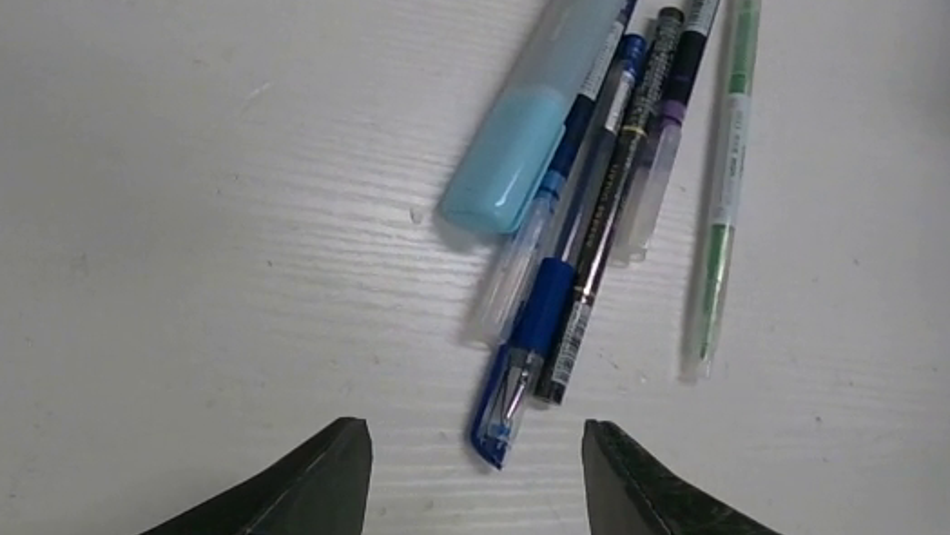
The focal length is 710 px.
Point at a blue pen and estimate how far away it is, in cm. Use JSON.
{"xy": [519, 363], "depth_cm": 21.2}
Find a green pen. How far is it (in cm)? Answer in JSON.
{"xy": [707, 287], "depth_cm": 24.0}
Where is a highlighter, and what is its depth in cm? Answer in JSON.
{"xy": [503, 165], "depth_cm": 20.2}
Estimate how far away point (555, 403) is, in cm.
21.8
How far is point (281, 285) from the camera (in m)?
0.195
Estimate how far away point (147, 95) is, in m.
0.186
